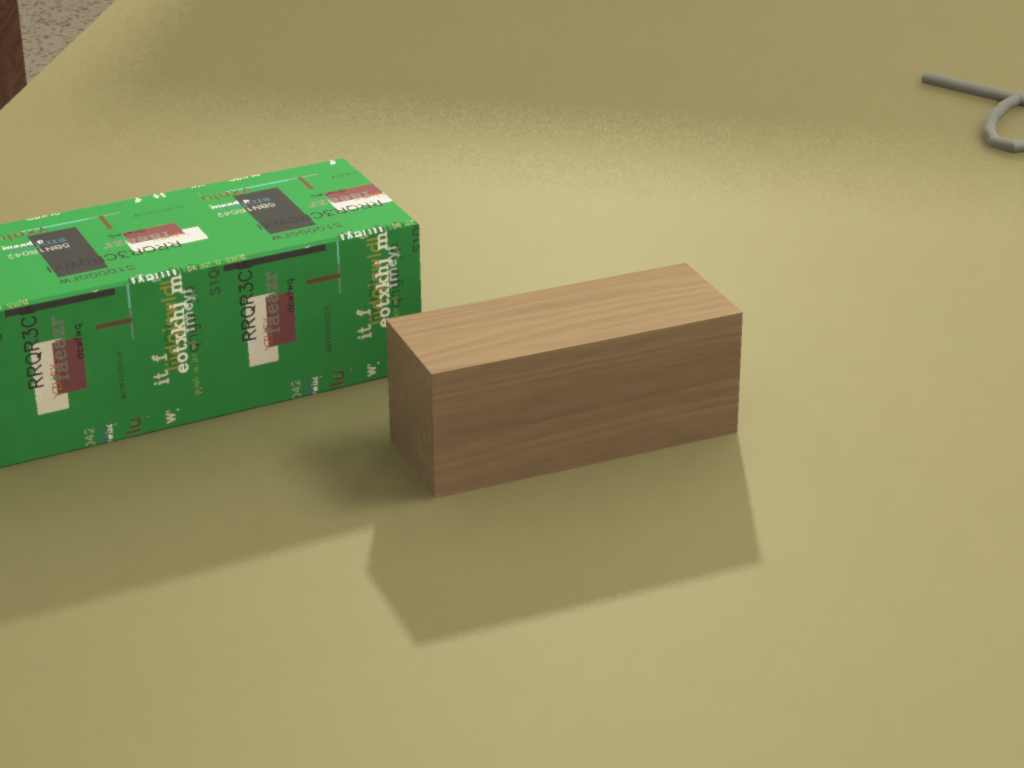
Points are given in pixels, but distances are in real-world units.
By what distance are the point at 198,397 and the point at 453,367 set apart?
3.00 inches

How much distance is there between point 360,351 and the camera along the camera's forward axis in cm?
58.0

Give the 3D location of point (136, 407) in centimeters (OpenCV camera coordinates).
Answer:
(-9.1, 0.6, 55.7)

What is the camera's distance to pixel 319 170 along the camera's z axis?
600 millimetres

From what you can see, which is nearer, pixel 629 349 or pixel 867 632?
pixel 867 632

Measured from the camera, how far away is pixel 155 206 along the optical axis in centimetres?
58.0

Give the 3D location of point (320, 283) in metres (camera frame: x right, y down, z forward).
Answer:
(-0.047, -0.025, 0.566)

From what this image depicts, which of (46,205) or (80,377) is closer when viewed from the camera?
(80,377)

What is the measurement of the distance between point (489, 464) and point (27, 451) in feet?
0.363

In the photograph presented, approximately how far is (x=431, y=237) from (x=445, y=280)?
0.029 meters

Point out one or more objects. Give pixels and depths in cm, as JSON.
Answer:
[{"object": "block", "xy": [562, 378], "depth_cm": 53.4}]

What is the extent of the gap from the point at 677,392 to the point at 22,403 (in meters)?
0.155

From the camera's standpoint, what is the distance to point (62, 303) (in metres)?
0.537

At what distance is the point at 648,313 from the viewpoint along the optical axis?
54.6 cm

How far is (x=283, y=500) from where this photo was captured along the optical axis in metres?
0.535

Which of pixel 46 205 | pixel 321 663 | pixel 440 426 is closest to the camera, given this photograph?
pixel 321 663

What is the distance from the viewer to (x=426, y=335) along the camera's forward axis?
0.536 m

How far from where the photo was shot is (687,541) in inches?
20.38
